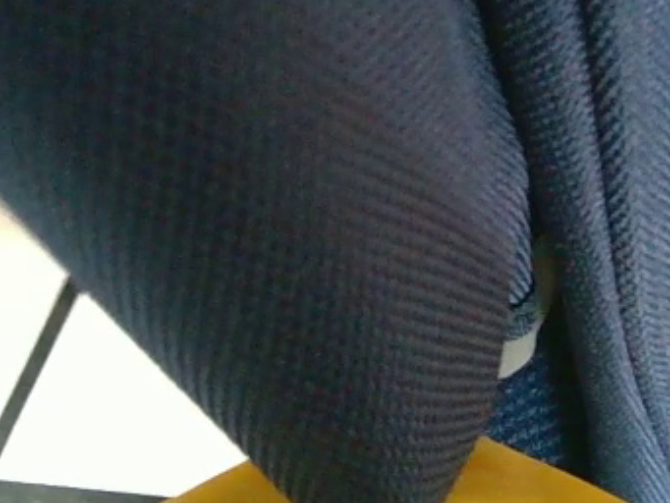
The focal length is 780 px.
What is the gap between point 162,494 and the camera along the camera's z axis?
147 mm

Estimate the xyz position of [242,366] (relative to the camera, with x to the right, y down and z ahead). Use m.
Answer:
(-0.007, 0.009, 0.064)

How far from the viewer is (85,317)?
12.6 centimetres

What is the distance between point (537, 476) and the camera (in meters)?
0.08

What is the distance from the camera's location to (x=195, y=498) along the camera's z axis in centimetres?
7.5

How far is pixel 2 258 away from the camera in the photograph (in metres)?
0.11

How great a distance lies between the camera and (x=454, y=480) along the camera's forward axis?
0.07 m

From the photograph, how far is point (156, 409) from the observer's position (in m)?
0.14

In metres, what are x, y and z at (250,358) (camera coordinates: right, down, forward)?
(-0.007, 0.008, 0.063)

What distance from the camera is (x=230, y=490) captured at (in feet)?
0.25

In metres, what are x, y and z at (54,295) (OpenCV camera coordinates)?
(-0.043, 0.007, 0.122)

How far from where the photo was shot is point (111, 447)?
5.39 inches
